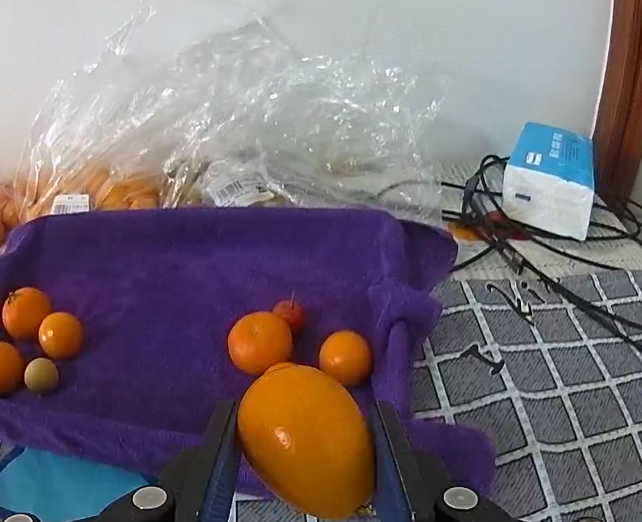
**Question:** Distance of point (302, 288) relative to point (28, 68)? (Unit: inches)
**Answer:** 16.0 inches

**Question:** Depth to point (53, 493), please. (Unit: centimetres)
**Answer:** 20.5 centimetres

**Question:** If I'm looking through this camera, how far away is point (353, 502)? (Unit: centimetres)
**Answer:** 9.5 centimetres

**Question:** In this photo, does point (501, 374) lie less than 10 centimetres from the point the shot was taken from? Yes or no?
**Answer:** no

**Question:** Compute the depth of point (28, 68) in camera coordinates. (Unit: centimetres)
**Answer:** 39.6 centimetres

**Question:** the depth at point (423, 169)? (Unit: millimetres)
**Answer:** 417 millimetres

